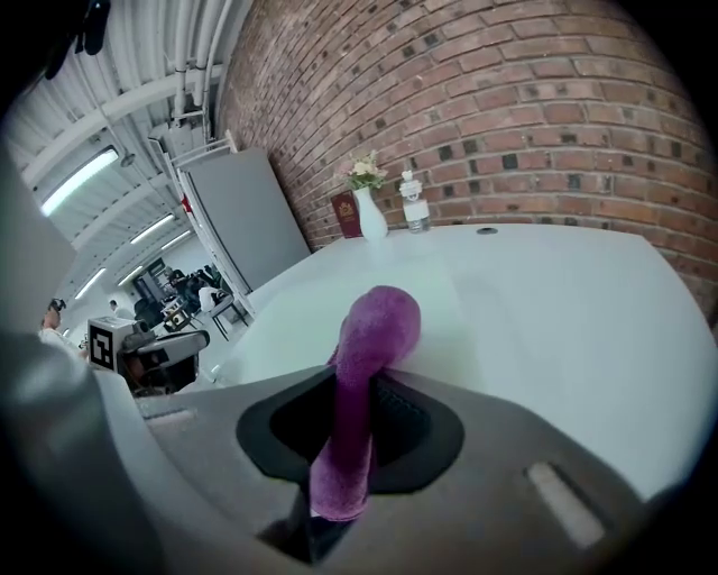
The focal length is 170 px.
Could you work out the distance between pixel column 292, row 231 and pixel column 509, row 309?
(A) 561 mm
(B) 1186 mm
(B) 1186 mm
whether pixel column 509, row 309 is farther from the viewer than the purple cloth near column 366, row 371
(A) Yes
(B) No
(A) Yes
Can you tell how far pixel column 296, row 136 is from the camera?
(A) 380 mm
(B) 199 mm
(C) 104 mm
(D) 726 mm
(D) 726 mm
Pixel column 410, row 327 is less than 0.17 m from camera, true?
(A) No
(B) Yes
(B) Yes
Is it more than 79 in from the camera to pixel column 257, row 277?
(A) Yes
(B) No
(B) No
